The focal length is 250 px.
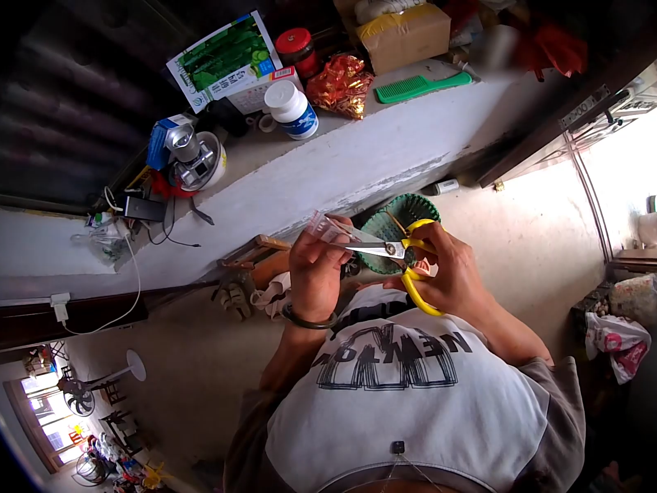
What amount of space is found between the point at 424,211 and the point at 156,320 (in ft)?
7.807

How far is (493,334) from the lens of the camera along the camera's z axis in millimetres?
272

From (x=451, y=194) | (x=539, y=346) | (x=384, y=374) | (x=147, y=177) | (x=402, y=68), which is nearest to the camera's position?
(x=384, y=374)

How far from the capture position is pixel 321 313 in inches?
12.01

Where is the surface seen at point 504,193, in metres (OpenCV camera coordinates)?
(1.113, -0.338, 1.294)

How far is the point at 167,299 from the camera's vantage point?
1.856 meters

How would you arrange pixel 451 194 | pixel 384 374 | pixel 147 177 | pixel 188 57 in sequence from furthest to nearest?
1. pixel 451 194
2. pixel 147 177
3. pixel 188 57
4. pixel 384 374

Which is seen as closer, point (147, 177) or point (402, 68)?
point (402, 68)

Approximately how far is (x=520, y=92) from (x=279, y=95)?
650 millimetres

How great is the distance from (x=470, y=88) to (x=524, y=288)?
1.423 metres

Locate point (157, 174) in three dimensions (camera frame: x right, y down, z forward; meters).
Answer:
(-0.441, -0.178, 0.517)

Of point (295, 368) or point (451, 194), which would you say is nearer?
point (295, 368)

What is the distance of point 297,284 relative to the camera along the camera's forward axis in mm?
289

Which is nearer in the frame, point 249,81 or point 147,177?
point 249,81

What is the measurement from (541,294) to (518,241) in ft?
1.447

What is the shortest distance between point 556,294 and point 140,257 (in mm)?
2310

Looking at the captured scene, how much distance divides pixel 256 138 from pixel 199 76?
186mm

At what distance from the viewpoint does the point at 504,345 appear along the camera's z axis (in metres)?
0.274

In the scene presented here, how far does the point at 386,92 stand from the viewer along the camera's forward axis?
1.375 ft

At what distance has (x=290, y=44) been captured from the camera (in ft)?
1.087

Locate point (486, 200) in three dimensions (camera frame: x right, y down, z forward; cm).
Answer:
(97.5, -28.1, 132.5)

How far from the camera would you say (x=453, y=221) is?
1.391 meters

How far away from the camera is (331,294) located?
314 millimetres
